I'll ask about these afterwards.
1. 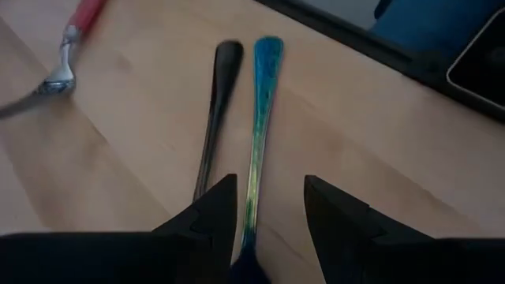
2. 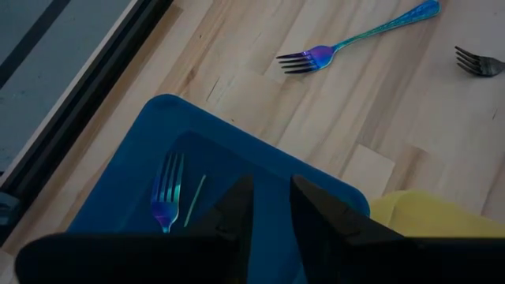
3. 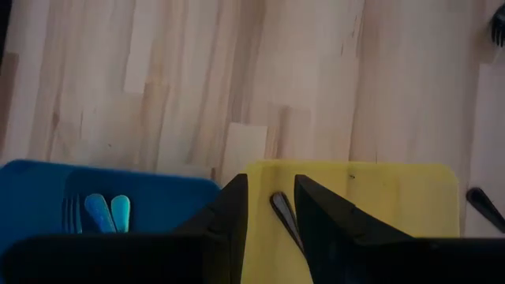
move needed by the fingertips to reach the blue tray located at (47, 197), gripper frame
8.5 inches left, 3.2 inches down and 4.8 inches forward
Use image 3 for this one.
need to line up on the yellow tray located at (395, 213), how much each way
5.7 inches right and 4.4 inches down
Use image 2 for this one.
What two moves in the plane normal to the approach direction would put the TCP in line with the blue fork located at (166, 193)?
3.5 inches left and 2.6 inches down
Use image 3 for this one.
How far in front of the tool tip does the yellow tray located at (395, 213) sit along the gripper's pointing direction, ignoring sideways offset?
Approx. 5.6 inches
